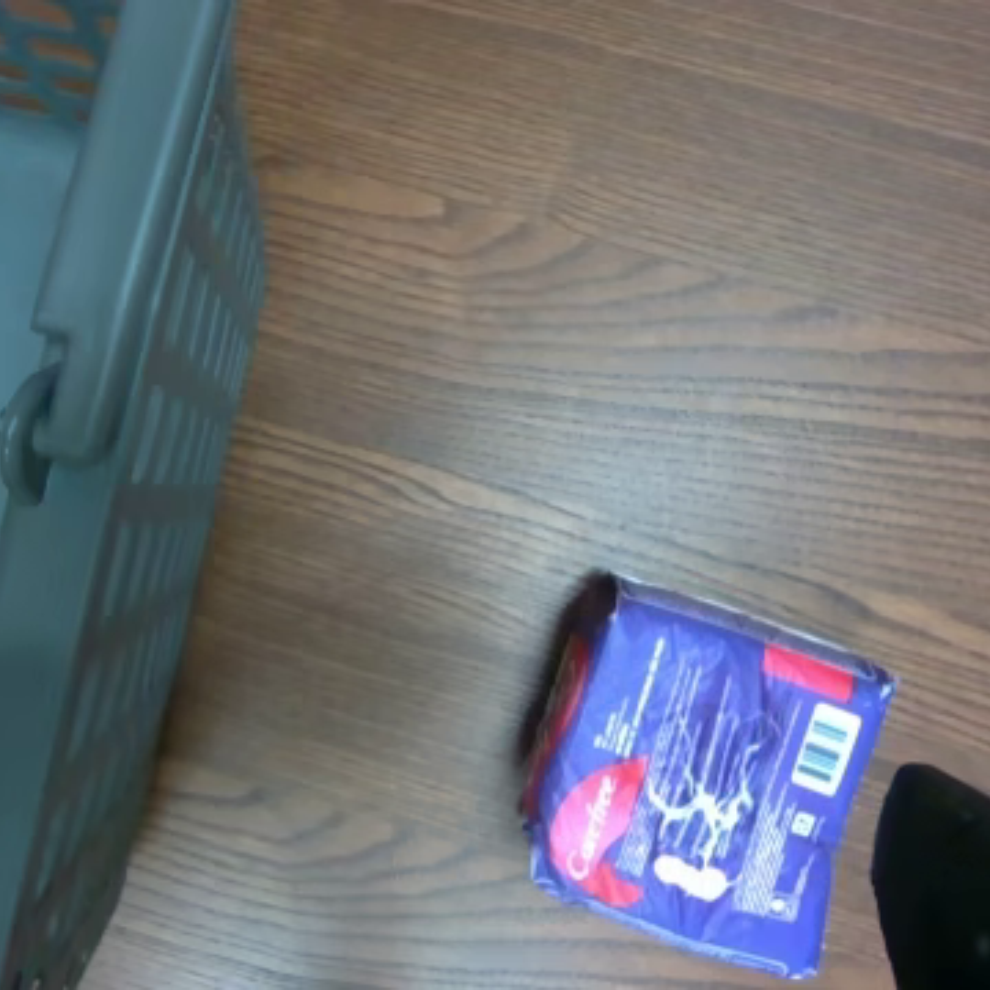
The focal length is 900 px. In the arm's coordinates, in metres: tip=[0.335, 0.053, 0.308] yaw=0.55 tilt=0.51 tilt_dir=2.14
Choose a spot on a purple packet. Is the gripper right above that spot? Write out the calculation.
Purple packet: pixel (710, 719)
Going straight down, the gripper lands at: (399, 606)
Error right in the image: about 0.122 m
Error up in the image: about -0.038 m
Image right, in the arm's axes = (cos(yaw), sin(yaw)) = (cos(0.55), sin(0.55)) = (0.853, 0.523)
Image up, in the arm's axes = (-sin(yaw), cos(yaw)) = (-0.523, 0.853)
Move = error right * image right + error up * image up = 0.122 * (0.853, 0.523) + (-0.038) * (-0.523, 0.853) = (0.124, 0.031) m
Target = tip + move = (0.335, 0.053) + (0.124, 0.031) = (0.459, 0.084) m
Length of the move = sqrt(0.124^2 + 0.031^2) = 0.128 m
Lined up (within 0.02 m)? 0.128 >= 0.02, so no
